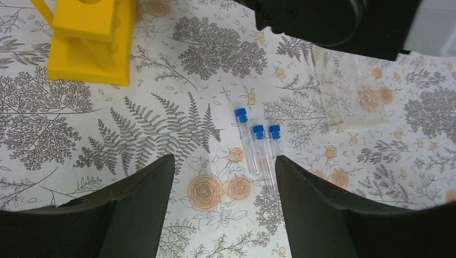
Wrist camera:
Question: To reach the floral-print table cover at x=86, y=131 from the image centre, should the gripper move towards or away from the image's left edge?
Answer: Towards.

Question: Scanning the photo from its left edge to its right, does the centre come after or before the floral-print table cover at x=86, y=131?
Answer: After.

